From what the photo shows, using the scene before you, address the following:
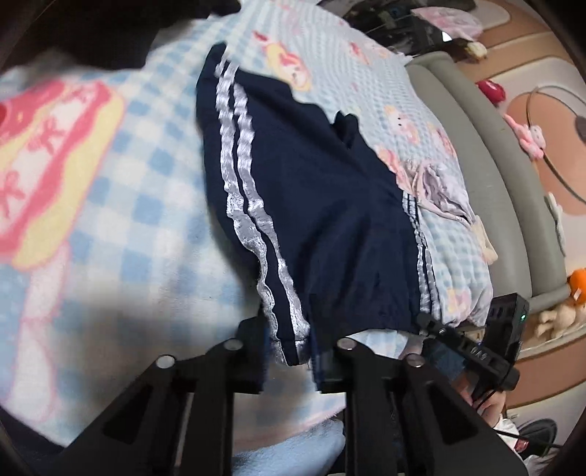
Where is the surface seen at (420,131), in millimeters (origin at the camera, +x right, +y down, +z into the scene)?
(476, -399, 648)

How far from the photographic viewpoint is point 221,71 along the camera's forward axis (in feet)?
0.504

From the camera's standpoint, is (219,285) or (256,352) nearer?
(256,352)

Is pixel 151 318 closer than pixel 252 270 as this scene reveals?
Yes

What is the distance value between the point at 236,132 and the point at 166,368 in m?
0.155

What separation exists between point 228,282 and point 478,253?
622 millimetres

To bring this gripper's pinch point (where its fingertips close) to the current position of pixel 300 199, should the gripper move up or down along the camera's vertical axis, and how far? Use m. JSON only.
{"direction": "up", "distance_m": 0.067}

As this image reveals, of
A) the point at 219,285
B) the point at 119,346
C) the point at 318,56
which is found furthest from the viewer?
the point at 318,56

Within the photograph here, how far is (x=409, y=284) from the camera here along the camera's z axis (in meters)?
0.250

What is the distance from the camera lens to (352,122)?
0.917ft

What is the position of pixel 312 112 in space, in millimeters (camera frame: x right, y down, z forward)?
(25, -147, 226)

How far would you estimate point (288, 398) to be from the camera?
0.419 ft

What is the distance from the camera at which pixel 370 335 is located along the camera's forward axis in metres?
0.185

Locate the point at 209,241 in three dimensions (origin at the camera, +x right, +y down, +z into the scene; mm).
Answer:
(-45, 0, 121)

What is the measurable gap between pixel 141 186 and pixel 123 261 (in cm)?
4.1

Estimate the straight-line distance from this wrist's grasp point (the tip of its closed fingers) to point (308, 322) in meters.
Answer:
0.029

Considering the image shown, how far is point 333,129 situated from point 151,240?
9.91 inches

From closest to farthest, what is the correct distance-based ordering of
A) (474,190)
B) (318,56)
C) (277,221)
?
1. (277,221)
2. (318,56)
3. (474,190)

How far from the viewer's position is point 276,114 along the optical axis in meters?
0.191

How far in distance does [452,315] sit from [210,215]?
0.484 meters

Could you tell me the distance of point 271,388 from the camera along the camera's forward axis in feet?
0.400

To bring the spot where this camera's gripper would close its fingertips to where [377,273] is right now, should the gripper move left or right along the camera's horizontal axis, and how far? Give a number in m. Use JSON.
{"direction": "right", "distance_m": 0.084}

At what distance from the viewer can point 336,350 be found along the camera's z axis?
0.260 feet

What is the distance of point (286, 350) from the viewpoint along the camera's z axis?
9.8cm

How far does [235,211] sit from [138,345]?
9.0cm

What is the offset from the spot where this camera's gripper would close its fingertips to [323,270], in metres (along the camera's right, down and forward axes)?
(0.025, -0.013, 0.032)
